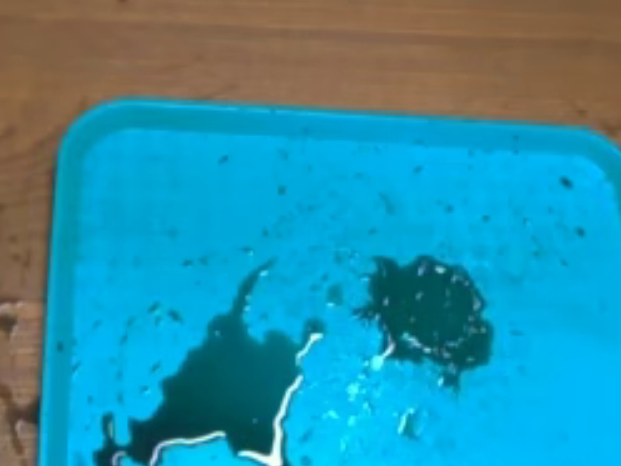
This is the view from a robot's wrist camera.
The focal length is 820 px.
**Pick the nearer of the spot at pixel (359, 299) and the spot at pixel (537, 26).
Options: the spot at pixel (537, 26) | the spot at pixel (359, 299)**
the spot at pixel (359, 299)

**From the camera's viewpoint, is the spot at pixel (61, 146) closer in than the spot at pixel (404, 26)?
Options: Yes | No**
Yes

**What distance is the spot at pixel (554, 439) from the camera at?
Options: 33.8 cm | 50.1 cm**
50.1 cm

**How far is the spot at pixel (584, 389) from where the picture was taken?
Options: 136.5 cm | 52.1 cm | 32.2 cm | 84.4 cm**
52.1 cm

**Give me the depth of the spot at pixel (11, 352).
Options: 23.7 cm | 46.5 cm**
46.5 cm

